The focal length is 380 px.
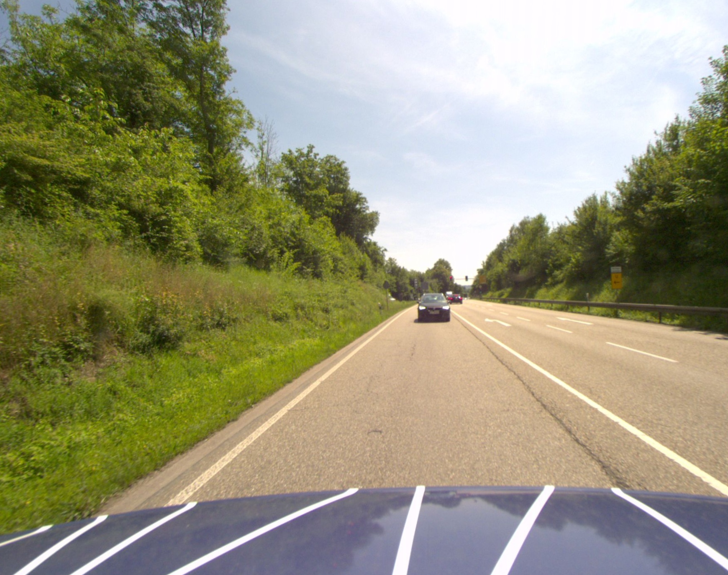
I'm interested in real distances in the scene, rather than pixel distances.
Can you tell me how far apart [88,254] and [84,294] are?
1584 mm

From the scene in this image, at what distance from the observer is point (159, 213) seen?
10.9 meters

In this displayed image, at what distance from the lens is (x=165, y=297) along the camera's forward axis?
8.36m

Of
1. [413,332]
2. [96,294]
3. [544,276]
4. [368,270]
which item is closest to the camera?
[96,294]

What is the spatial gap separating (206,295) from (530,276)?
5061 cm

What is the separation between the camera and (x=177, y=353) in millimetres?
7850

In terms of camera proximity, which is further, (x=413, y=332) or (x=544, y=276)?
(x=544, y=276)

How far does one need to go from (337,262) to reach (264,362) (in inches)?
748

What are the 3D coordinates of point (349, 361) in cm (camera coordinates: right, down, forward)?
(-26, 187, 975)

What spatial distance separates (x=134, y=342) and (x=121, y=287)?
1.18m

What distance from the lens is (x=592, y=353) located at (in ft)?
29.0

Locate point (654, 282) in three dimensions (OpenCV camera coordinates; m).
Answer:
(17.81, -0.31, 20.76)

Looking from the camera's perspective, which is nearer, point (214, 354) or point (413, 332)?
point (214, 354)

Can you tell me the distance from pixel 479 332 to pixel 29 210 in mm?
13031

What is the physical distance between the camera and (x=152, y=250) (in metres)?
10.8

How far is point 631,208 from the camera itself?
23.1 metres

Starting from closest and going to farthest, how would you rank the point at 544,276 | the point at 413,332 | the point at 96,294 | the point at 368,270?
the point at 96,294 → the point at 413,332 → the point at 368,270 → the point at 544,276

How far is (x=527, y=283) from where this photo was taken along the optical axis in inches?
2076

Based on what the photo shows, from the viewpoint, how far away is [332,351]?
1088 centimetres

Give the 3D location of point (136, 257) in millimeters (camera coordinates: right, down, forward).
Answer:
(-5297, -690, 10137)

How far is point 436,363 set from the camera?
28.5 ft

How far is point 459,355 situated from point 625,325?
10712 millimetres

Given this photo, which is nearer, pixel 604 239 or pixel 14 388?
pixel 14 388
